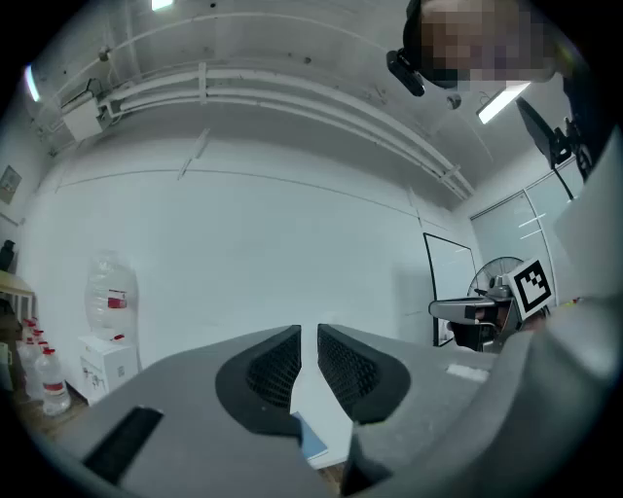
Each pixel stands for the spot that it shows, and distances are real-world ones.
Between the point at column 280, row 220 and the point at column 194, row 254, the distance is 2.1 feet.
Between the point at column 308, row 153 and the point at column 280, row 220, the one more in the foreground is the point at column 280, row 220.
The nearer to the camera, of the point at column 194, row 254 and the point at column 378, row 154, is the point at column 194, row 254.
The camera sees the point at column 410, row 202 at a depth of 5.8 feet.
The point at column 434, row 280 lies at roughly 3.1 feet from the camera.
